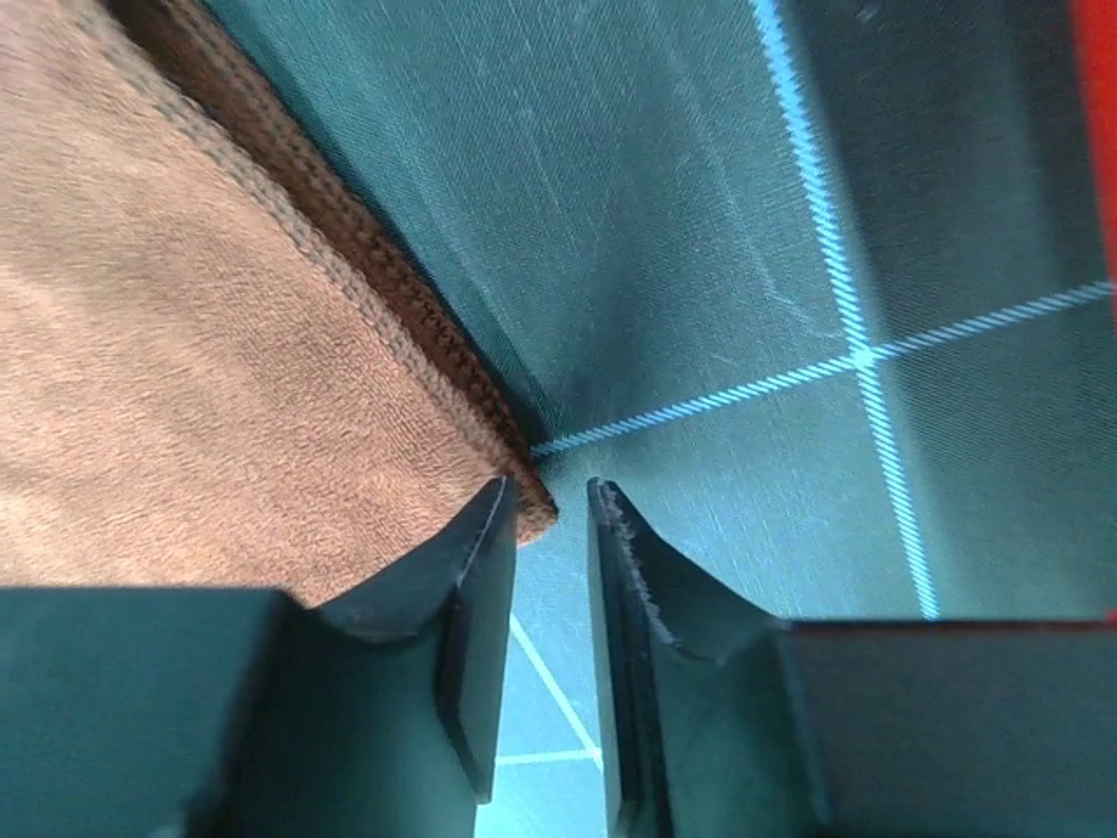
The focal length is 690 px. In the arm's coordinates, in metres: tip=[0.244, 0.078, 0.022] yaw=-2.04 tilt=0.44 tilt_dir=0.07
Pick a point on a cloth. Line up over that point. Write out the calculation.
Cloth: at (227, 414)
Where the gripper would land: (564, 465)
Offset right in the picture ~ -0.084 m
Offset up in the picture ~ 0.007 m
Picture right, in the arm's axes = (cos(yaw), sin(yaw)) = (cos(-2.04), sin(-2.04)) = (-0.452, -0.892)
Picture up, in the arm's axes = (-sin(yaw), cos(yaw)) = (0.892, -0.452)
Move = offset right * picture right + offset up * picture up = -0.084 * (-0.452, -0.892) + 0.007 * (0.892, -0.452) = (0.044, 0.072) m
New position = tip + move = (0.244, 0.078) + (0.044, 0.072) = (0.288, 0.150) m
Length of the move = sqrt(0.044**2 + 0.072**2) = 0.084 m
Already lined up (within 0.02 m)? 0.084 >= 0.02, so no
